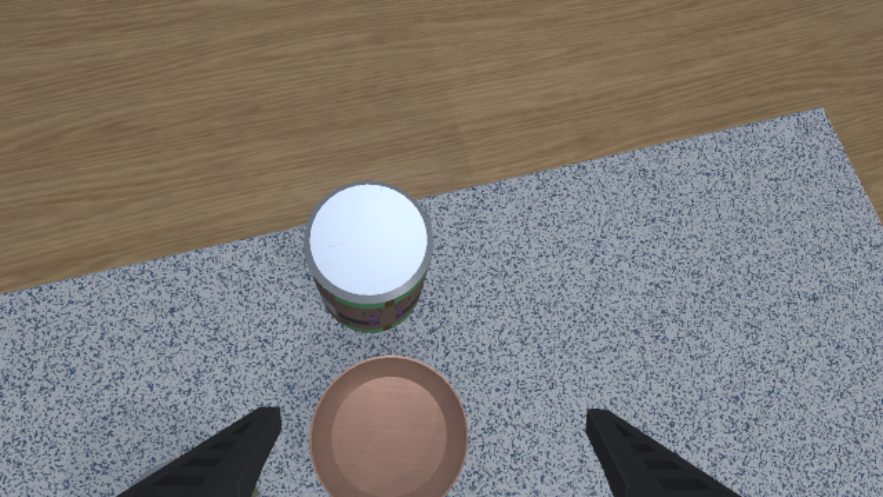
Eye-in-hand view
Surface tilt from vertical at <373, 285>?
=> 90 degrees
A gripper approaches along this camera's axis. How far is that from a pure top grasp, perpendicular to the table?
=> 18 degrees
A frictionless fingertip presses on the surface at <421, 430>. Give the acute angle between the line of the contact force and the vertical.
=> 0 degrees
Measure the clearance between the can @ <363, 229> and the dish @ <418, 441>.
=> 1.9 cm
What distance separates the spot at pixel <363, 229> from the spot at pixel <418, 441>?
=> 16.1 cm
